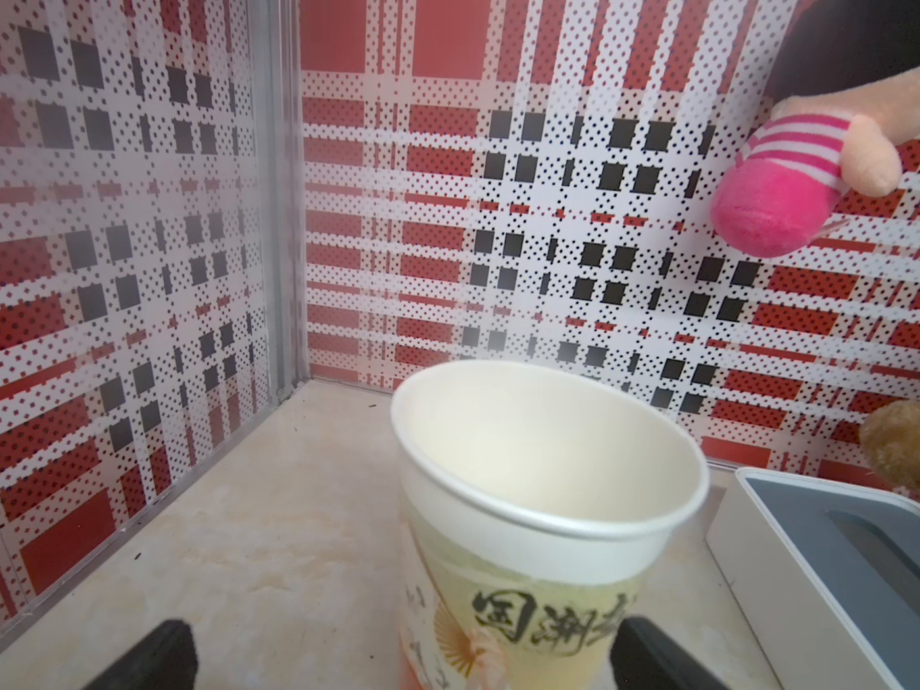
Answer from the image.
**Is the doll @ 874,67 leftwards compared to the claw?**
no

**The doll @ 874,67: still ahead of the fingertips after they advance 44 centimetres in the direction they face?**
no

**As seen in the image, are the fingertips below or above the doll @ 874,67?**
below

